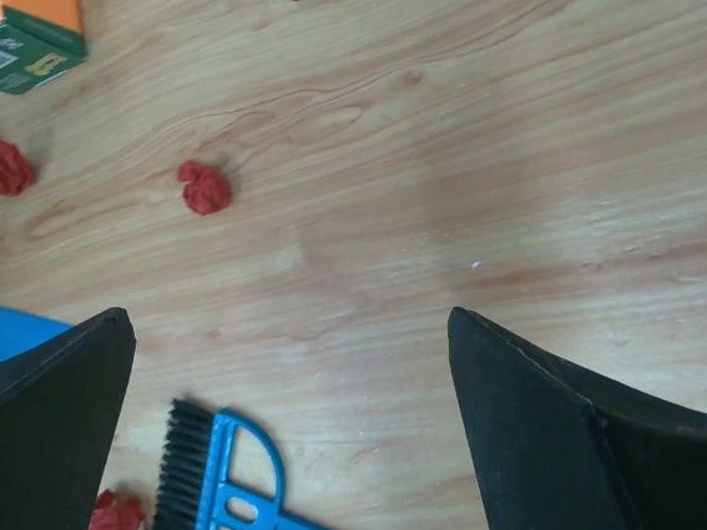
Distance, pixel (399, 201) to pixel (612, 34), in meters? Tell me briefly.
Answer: The segment joining pixel (399, 201) and pixel (612, 34) has a length of 0.12 meters.
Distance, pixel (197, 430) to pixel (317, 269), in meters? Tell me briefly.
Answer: The segment joining pixel (197, 430) and pixel (317, 269) has a length of 0.12 meters.
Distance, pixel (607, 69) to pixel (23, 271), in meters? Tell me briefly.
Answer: The segment joining pixel (607, 69) and pixel (23, 271) has a length of 0.38 meters.
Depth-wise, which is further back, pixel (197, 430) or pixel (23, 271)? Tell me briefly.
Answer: Comparing pixel (197, 430) with pixel (23, 271), the object at greater depth is pixel (23, 271).
